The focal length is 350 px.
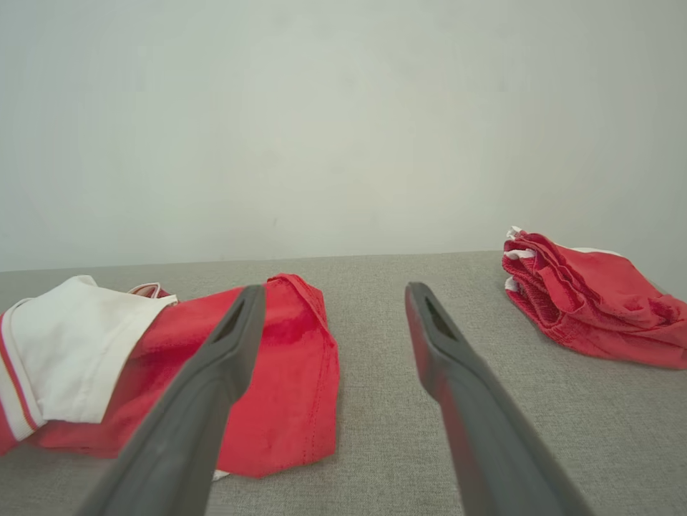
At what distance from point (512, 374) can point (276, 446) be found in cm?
17.6

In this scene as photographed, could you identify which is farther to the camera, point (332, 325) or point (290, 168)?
point (290, 168)

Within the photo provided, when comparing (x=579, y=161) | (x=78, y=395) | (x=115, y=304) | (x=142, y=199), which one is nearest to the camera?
(x=78, y=395)

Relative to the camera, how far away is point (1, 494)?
0.629 ft

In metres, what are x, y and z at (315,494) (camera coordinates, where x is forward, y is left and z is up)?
(0.184, 0.016, -0.133)

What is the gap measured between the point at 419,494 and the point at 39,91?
806 millimetres

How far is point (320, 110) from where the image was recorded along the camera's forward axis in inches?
22.43

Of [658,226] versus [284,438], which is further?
[658,226]

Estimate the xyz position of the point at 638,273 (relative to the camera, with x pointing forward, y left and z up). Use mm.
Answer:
(338, -298, -15)

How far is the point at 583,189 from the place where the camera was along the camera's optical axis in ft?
1.893

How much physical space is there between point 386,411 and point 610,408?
152 mm

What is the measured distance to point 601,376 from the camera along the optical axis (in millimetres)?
243

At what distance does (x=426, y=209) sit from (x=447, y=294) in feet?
0.944

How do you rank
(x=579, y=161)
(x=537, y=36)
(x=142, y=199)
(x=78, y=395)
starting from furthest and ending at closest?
(x=142, y=199) → (x=579, y=161) → (x=537, y=36) → (x=78, y=395)

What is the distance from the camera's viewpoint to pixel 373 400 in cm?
23.6

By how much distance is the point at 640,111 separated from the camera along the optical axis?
1.732 feet

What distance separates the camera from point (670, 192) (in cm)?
56.5

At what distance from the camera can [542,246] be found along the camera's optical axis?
0.315 metres

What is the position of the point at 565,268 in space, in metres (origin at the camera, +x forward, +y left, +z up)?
(0.278, -0.181, -0.008)

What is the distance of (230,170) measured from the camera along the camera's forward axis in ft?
2.016

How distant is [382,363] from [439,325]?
0.612 ft

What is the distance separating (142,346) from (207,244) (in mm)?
471

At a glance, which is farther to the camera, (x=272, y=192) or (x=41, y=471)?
(x=272, y=192)
